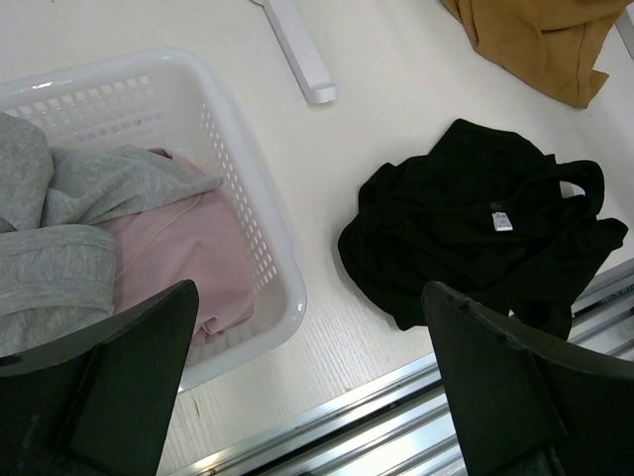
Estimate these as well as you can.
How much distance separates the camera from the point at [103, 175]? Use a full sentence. From where the picture was taken, the point at [103, 175] is about 27.6 cm away.
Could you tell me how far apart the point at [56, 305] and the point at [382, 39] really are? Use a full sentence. The straight-line distance between the point at [56, 305] and the point at [382, 39] is 46.1 cm.
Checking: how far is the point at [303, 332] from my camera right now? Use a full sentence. The point at [303, 332] is at a depth of 38.1 cm.
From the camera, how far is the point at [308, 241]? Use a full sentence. The point at [308, 241] is at a depth of 40.6 cm.
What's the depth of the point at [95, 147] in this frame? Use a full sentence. The point at [95, 147] has a depth from the camera of 36.0 cm.
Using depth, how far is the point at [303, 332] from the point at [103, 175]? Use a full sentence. The Euclidean distance from the point at [303, 332] to the point at [103, 175] measures 22.3 cm.
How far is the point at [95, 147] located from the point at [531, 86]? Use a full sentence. The real-world distance between the point at [95, 147] and the point at [531, 86] is approximately 52.4 cm.
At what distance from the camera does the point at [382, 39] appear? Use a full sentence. The point at [382, 39] sits 48.8 cm from the camera.
